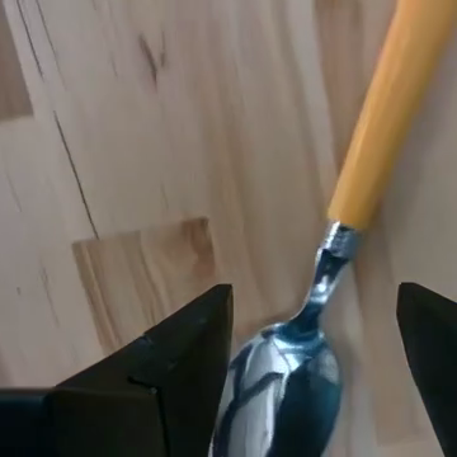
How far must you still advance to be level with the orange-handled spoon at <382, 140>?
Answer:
2.8 centimeters
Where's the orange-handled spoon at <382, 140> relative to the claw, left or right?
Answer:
right
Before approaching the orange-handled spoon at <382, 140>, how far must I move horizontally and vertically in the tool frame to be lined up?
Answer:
2.0 centimeters right; 3.9 centimeters up
